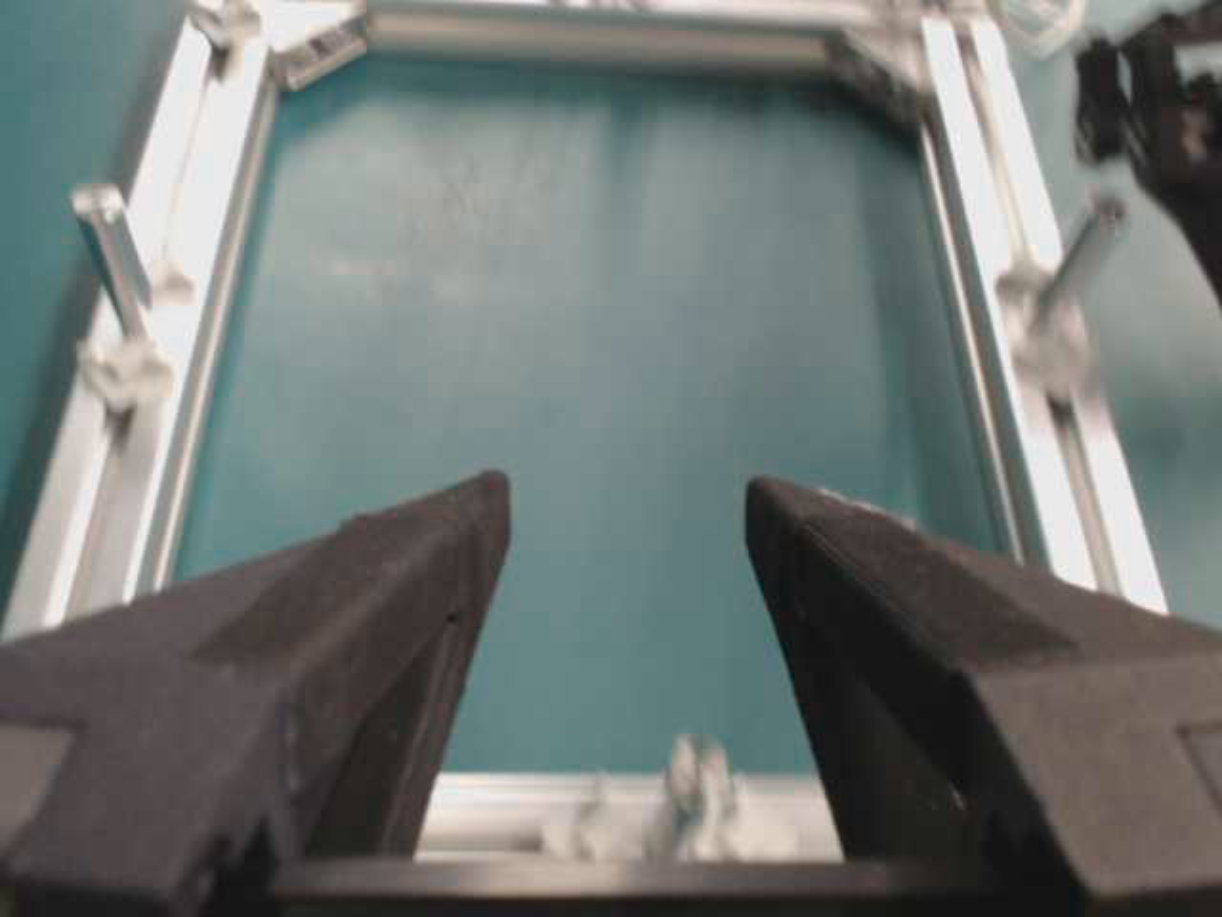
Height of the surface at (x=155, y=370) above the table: 1.3 inches
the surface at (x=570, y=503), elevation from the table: 0.0 inches
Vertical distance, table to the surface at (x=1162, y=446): 0.0 inches
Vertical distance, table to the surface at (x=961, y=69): 0.8 inches
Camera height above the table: 12.2 inches
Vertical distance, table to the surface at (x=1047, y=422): 0.9 inches
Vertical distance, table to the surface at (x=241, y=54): 1.0 inches
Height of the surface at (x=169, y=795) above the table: 10.0 inches
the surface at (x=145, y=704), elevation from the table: 9.9 inches
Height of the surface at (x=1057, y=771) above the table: 10.0 inches
